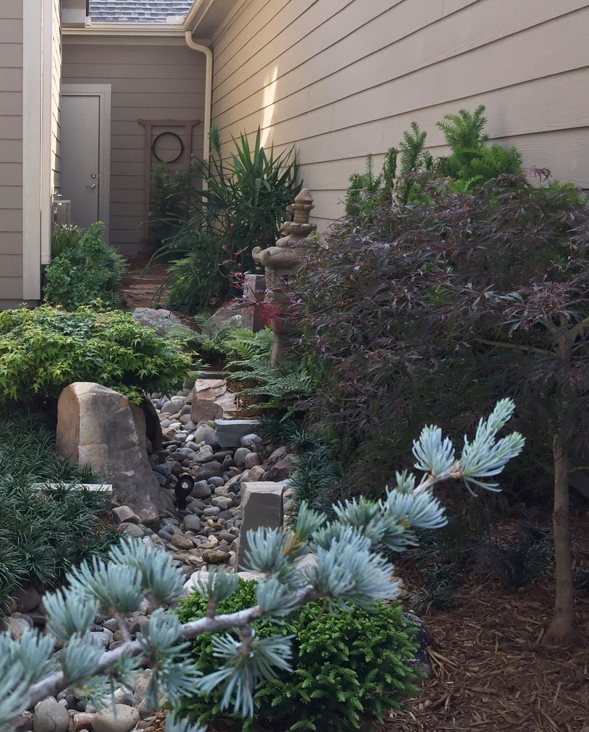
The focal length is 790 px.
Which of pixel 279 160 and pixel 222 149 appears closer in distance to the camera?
pixel 279 160

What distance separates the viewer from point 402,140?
16.4 ft

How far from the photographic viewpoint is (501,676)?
7.41 ft

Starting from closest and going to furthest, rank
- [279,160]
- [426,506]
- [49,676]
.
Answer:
[49,676] → [426,506] → [279,160]

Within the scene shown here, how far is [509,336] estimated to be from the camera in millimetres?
2116

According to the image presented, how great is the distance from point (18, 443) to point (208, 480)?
44.1 inches

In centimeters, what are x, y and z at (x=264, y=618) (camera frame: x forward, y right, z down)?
(89, -3, 28)

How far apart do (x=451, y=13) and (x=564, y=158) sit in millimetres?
1487

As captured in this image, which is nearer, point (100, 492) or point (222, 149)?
point (100, 492)

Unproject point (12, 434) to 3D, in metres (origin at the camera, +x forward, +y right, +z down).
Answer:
(4.29, -1.51, 0.37)

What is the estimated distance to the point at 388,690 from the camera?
6.68ft

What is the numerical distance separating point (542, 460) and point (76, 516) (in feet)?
6.40

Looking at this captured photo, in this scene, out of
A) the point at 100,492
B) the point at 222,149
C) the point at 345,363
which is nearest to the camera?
the point at 345,363

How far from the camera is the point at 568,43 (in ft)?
10.7

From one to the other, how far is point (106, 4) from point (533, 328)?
14.0 m

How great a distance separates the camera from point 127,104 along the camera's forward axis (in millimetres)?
13852

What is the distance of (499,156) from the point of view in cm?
340

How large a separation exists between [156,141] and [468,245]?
12517 mm

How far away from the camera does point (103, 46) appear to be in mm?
13681

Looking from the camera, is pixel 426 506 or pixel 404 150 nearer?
pixel 426 506

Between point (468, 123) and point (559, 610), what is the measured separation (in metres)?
2.31

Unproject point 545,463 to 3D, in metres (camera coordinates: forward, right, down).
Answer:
(2.74, 0.87, 0.34)

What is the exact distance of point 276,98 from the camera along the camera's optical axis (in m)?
8.92
